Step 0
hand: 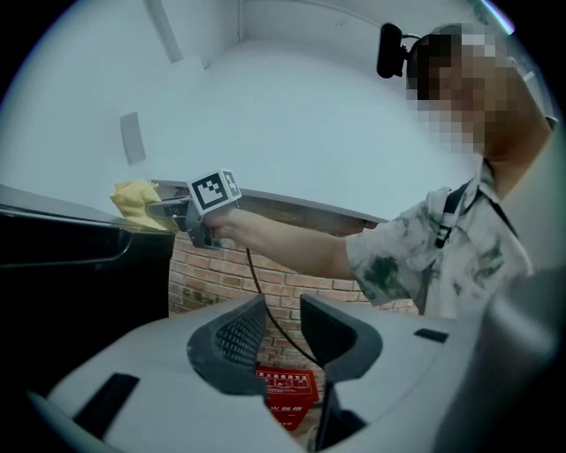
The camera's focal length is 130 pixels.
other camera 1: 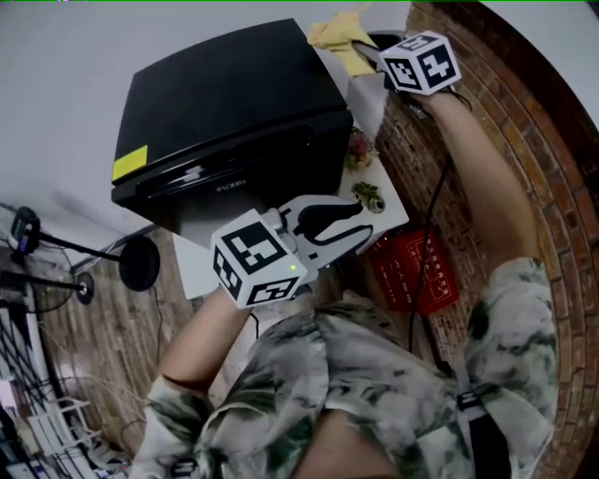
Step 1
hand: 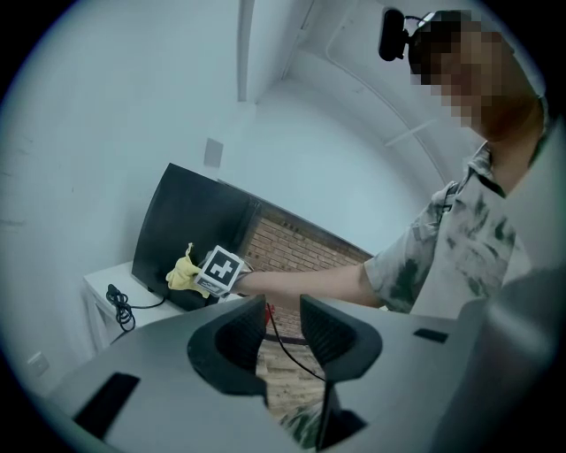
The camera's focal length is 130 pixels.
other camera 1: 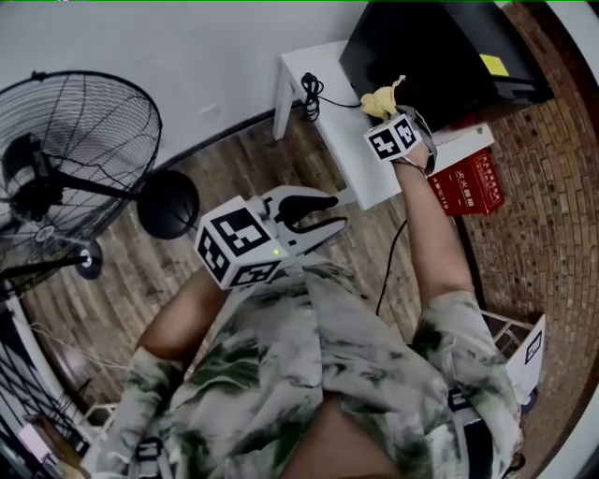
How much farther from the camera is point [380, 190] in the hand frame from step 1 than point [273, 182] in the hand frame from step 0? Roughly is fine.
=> 43 inches
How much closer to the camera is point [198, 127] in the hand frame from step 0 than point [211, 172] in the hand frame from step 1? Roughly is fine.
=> 22 inches
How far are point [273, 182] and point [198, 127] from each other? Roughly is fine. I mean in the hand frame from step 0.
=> 18 inches
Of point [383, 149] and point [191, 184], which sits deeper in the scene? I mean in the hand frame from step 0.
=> point [383, 149]
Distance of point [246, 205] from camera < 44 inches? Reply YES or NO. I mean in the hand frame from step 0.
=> YES
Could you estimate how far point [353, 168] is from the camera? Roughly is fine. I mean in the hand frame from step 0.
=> 21 inches
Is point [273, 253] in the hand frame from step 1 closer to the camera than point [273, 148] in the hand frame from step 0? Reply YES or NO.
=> NO
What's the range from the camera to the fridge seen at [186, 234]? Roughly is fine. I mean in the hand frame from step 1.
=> 15 inches
